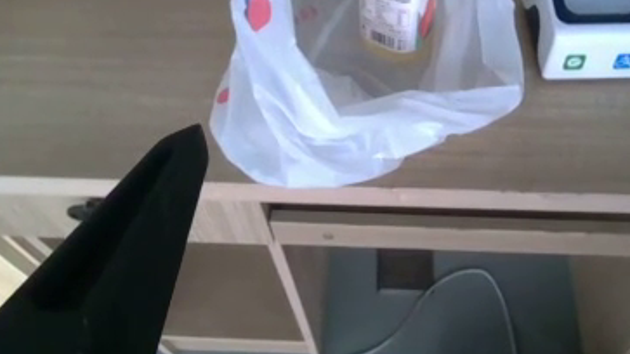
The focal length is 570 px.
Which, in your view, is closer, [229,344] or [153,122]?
[153,122]

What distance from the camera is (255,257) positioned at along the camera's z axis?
1.090 m

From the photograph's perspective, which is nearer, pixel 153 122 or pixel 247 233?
pixel 153 122

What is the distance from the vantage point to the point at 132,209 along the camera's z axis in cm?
10.3

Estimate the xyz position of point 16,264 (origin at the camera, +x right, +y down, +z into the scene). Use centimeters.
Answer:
(-37.7, 11.2, 77.7)

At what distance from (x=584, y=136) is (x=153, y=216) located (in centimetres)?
45.2

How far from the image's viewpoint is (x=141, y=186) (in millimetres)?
106

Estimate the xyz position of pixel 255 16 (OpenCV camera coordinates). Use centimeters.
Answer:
(-3.9, -10.6, 39.1)

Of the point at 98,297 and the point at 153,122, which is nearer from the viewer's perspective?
the point at 98,297

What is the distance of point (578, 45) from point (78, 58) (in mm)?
452

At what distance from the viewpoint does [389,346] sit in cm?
108.7

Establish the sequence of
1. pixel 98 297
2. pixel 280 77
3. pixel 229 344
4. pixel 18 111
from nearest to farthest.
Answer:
pixel 98 297 < pixel 280 77 < pixel 18 111 < pixel 229 344

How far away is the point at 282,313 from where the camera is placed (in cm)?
102.9

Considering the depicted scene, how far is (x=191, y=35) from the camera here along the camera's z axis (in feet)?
1.864

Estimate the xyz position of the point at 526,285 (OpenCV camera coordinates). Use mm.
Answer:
(421, 219, 1127)

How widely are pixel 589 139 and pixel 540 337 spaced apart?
711 millimetres

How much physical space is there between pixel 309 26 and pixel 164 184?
46.8 centimetres

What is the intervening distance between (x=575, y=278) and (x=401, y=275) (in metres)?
0.342

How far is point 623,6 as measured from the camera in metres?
0.474

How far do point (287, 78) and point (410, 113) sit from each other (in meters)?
0.086

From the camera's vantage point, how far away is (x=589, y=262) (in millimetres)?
1038

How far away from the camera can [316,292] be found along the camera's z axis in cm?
98.1

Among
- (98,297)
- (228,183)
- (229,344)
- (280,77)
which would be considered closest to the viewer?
(98,297)
